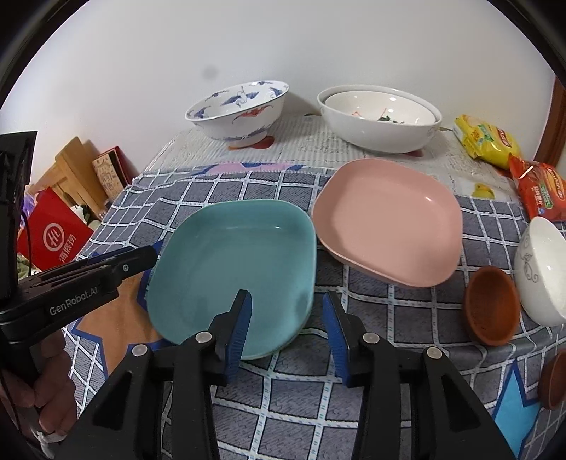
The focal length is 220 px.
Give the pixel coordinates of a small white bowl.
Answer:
(541,269)

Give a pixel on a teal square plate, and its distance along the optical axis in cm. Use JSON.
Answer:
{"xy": [234, 276], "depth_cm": 18.5}

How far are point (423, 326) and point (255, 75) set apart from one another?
0.482 m

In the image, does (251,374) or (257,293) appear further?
(257,293)

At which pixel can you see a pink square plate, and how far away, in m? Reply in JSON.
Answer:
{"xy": [386, 219], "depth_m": 0.204}

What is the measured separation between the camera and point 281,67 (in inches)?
12.74

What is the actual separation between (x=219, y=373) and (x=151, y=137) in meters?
0.654

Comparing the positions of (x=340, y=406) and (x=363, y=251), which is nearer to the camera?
(x=340, y=406)

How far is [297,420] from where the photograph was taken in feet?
0.390

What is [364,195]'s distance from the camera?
0.224 m

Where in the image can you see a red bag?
(53, 230)

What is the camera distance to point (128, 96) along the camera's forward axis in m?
0.372

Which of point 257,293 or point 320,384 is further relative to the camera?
point 257,293

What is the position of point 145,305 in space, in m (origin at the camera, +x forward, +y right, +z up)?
(0.182, -0.145, -0.065)

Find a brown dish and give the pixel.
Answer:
(492, 311)

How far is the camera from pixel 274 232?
0.204 meters

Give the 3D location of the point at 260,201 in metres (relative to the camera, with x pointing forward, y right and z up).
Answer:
(0.201, -0.025, 0.038)

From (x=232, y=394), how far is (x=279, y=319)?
72 mm

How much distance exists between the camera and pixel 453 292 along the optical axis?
155mm

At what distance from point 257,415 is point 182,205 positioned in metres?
0.247

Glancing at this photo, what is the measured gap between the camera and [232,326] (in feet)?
0.277

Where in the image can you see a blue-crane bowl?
(237, 110)

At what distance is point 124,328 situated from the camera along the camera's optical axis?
0.553 ft
